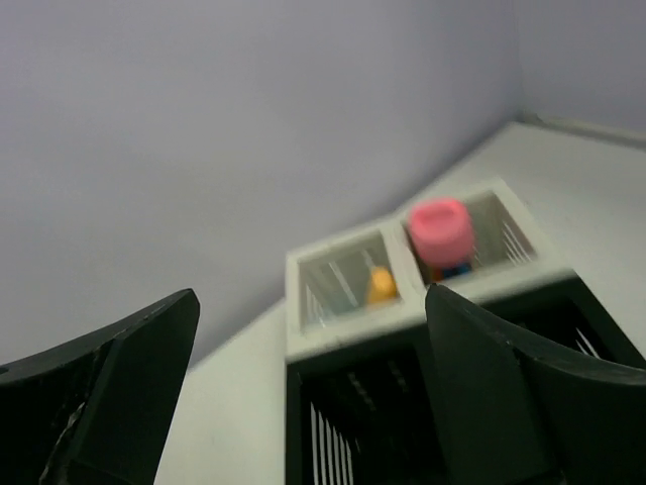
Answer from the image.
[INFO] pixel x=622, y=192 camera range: 0.41 meters
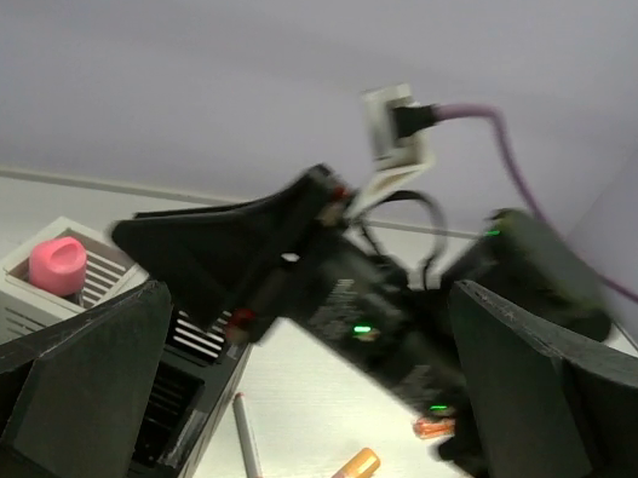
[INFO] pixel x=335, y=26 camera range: 0.66 meters
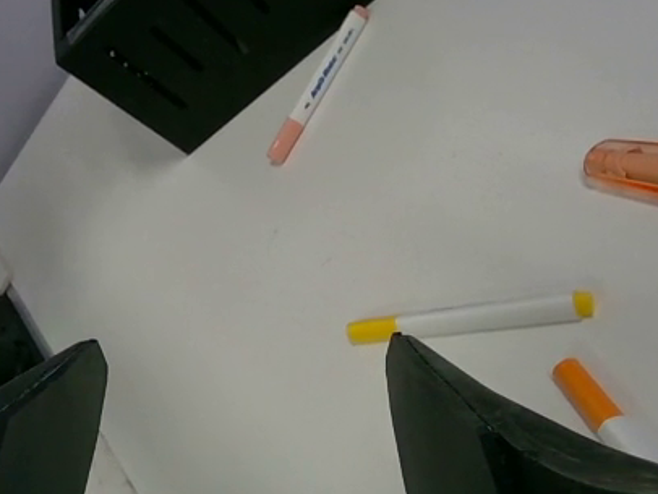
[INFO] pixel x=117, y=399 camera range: 0.44 meters
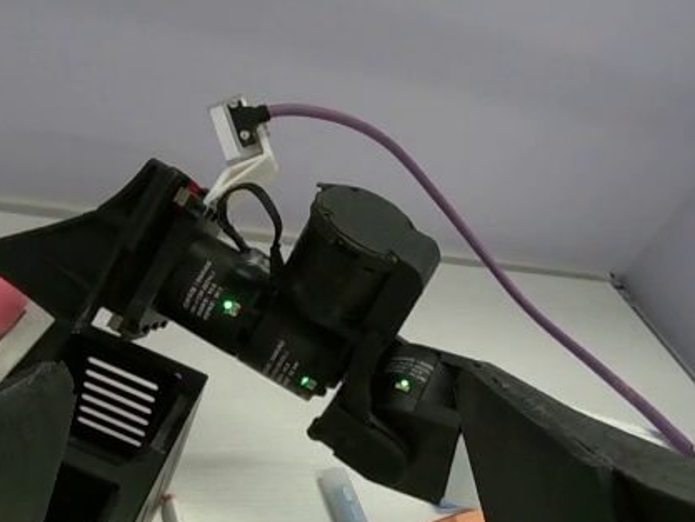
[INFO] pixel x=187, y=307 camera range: 0.34 meters
